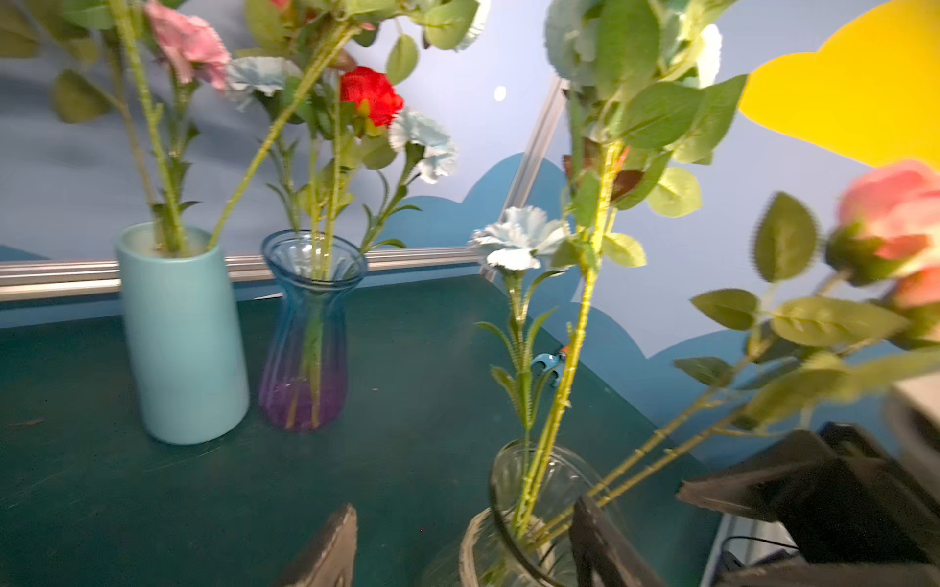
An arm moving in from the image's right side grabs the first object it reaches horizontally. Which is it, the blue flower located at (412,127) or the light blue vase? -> The blue flower
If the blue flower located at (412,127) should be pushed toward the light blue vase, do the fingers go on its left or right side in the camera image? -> Right
